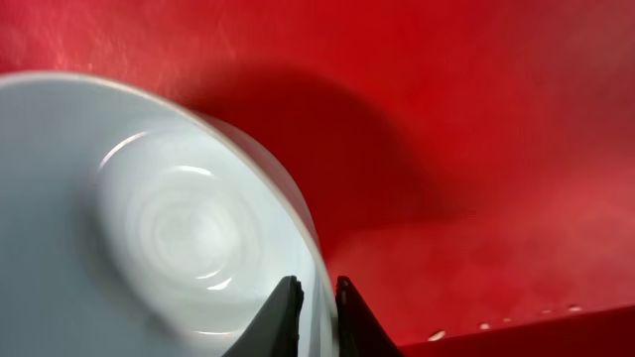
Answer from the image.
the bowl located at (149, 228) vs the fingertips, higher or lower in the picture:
higher
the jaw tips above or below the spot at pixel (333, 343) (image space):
above
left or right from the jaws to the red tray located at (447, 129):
right
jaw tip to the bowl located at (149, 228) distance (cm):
7
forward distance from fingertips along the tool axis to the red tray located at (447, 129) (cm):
3
